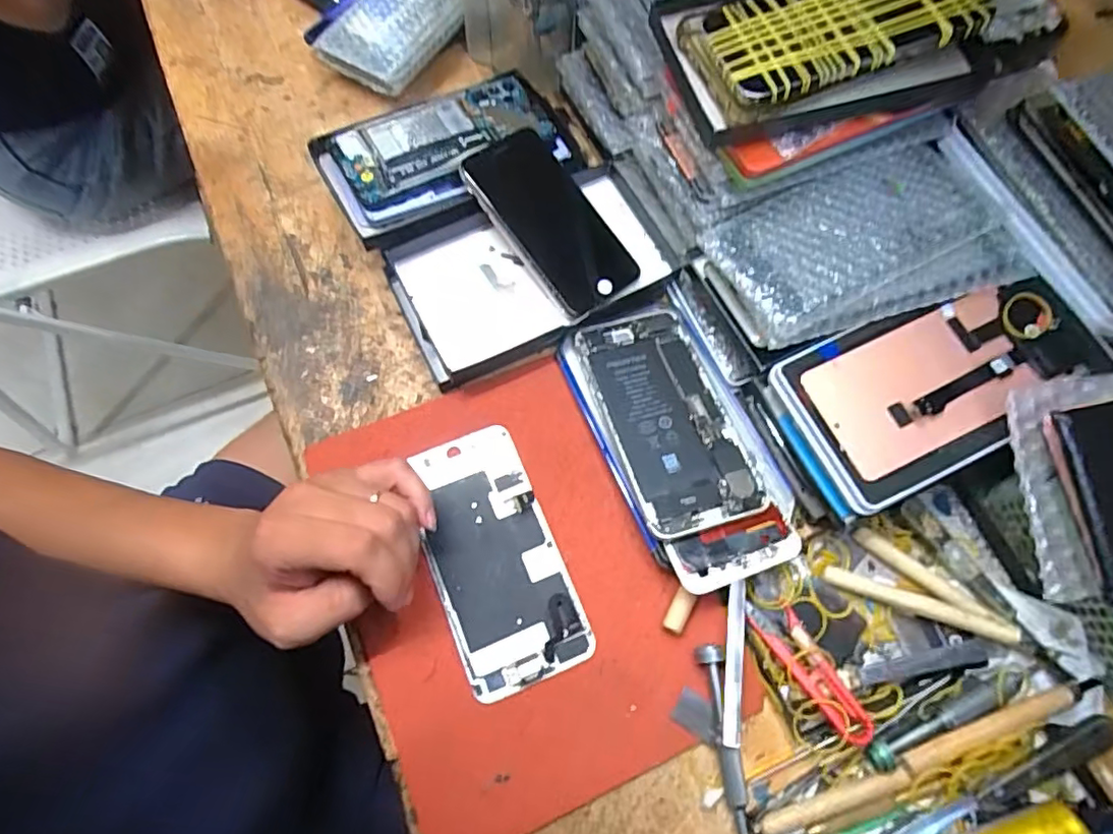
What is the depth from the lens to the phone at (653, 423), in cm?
39.1
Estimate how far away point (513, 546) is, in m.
0.36
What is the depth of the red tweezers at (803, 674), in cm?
34.2
